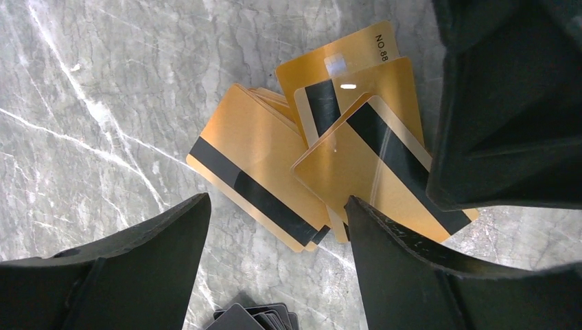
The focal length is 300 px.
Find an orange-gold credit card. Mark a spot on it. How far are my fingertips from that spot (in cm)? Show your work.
Where the fingertips would meet: at (278, 201), depth: about 14.9 cm
Orange-gold credit card: at (247, 149), depth: about 16.3 cm
Ahead = object depth - fingertip depth = 16.3 - 14.9 = 1.4 cm
Right of the fingertips: about -1.7 cm
Down from the fingertips: about -2.7 cm
Total distance = sqrt(ahead^2 + right^2 + down^2) = sqrt(1.4^2 + (-1.7)^2 + (-2.7)^2) = 3.5 cm
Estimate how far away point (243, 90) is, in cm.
15.7
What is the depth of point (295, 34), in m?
0.157
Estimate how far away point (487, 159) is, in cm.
9.6
